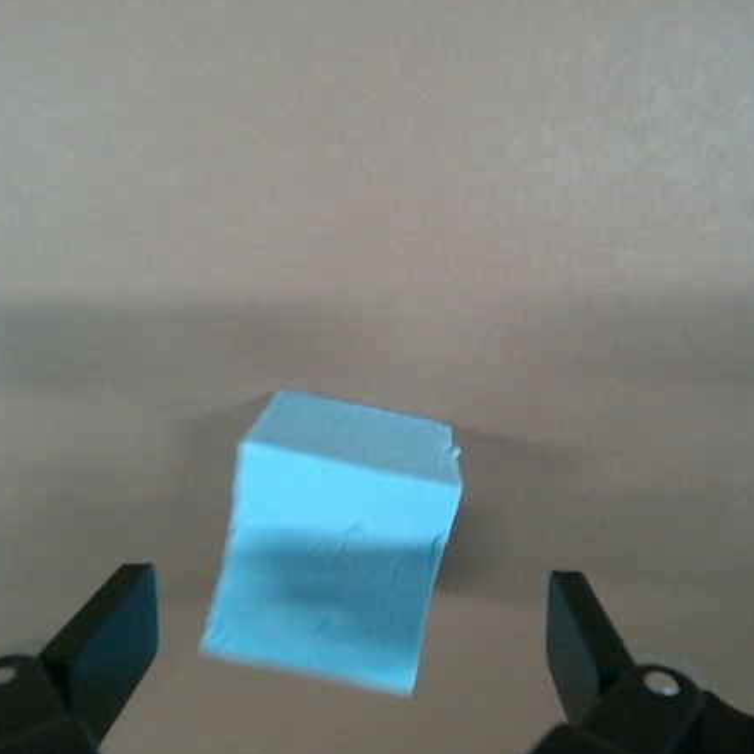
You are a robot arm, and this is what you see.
open gripper how much for the blue block?
(A) 2.2 inches
(B) 0.7 inches
(C) 1.3 inches
(D) 3.8 inches
A
Can you estimate how long the blue block is?
(A) 3.1 inches
(B) 6.4 inches
(C) 1.5 inches
(D) 12.9 inches
A
The blue block is how far from the camera?
(A) 26.0 inches
(B) 13.3 inches
(C) 3.5 inches
(D) 6.8 inches
D
